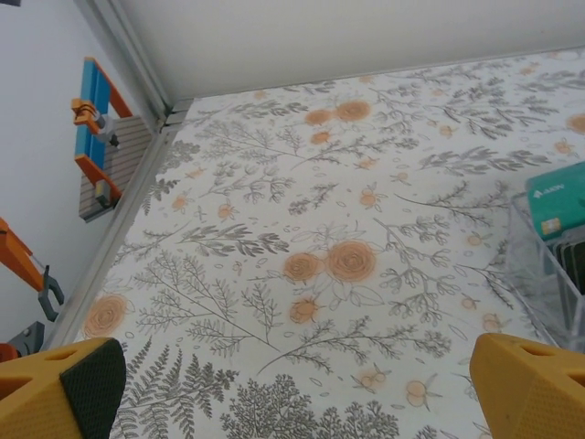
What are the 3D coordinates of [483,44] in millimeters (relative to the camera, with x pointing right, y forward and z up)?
(259, 474, 233)

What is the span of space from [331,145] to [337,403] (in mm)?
252

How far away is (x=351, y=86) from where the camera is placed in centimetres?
44.8

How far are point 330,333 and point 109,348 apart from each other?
0.634 ft

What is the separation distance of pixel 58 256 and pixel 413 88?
0.444m

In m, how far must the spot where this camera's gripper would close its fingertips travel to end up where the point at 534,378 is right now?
0.052

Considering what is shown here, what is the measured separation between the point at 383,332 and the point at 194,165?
0.925 ft

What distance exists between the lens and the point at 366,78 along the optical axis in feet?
1.485

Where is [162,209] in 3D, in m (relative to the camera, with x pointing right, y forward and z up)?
(-0.135, 0.382, 0.010)

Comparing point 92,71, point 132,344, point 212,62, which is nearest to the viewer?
point 132,344

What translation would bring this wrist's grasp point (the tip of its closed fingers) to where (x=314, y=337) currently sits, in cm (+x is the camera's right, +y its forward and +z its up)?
(1.7, 16.7, -5.1)

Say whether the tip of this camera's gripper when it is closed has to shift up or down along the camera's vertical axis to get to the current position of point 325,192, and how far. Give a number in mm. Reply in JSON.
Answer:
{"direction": "up", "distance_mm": 61}

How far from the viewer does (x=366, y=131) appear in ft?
1.277

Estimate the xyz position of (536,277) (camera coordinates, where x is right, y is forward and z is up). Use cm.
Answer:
(15.2, 21.8, -3.5)

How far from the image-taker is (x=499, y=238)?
277 mm

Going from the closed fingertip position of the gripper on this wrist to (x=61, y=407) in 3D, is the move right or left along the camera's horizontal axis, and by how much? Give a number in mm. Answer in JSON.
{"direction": "left", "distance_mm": 48}

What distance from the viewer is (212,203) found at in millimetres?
372

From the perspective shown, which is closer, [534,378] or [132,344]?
[534,378]

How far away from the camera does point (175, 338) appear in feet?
0.932

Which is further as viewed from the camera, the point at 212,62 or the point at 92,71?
the point at 212,62

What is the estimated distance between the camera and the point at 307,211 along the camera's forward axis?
0.337m

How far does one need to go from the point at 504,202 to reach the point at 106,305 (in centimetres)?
35.4

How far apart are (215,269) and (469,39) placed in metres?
0.443

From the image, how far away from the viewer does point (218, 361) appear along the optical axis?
0.265 m

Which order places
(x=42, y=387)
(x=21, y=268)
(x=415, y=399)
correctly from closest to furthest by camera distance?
(x=42, y=387) → (x=415, y=399) → (x=21, y=268)

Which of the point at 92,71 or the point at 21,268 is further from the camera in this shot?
the point at 92,71

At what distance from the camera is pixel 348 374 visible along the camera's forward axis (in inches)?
9.43
